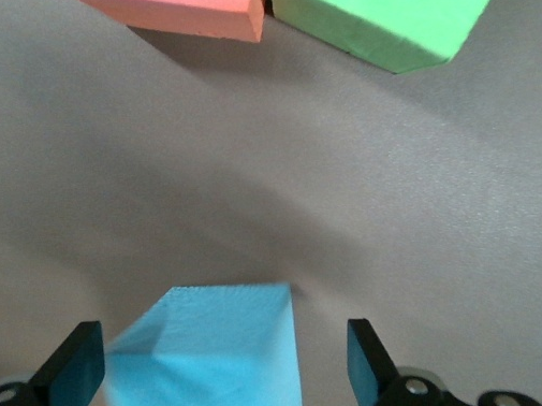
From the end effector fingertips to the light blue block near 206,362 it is 22 millimeters.
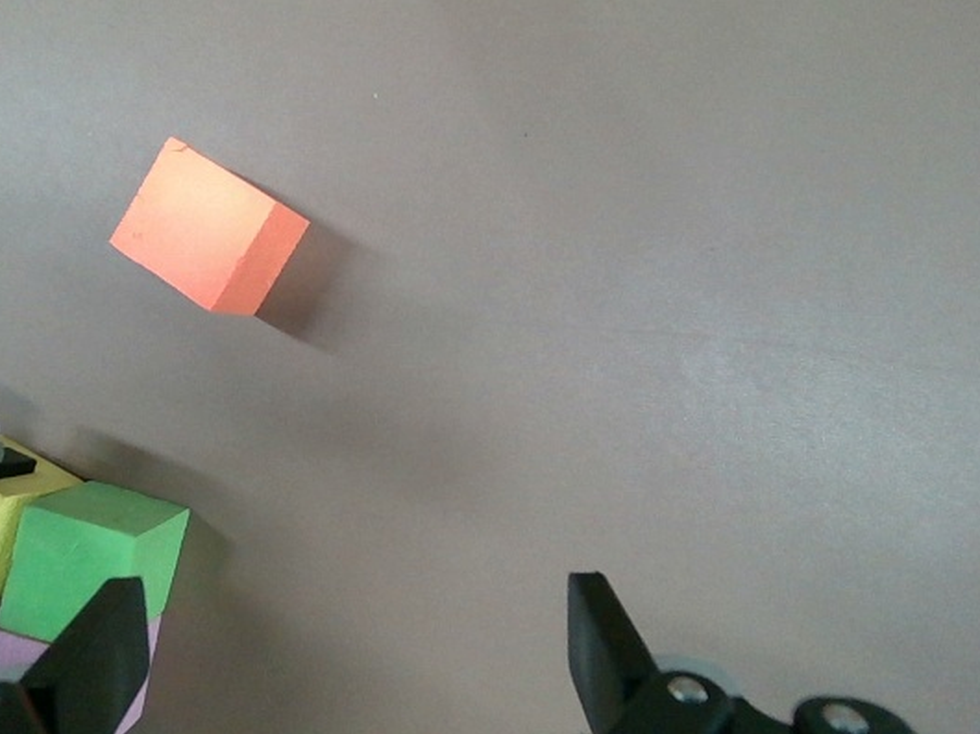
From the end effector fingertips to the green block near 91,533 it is 219 millimeters.
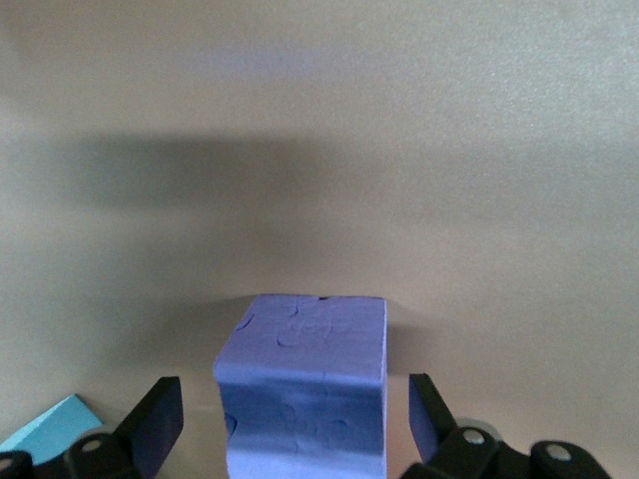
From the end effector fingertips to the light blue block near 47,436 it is 142 millimeters.
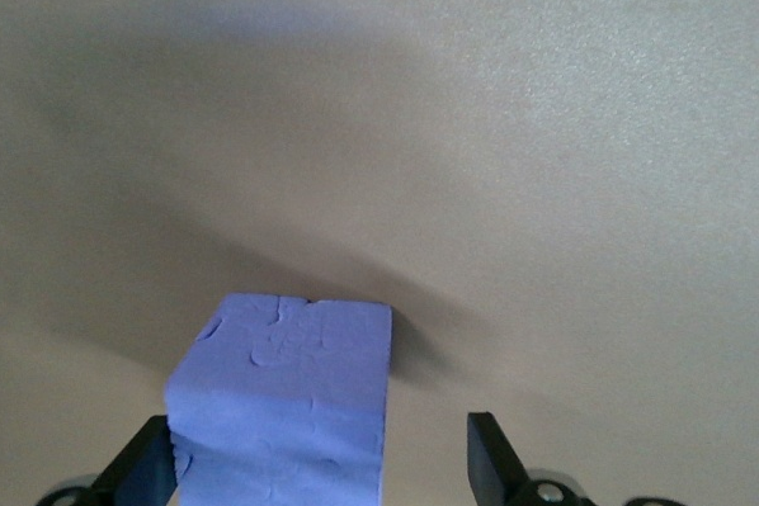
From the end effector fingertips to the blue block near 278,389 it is 45 millimeters.
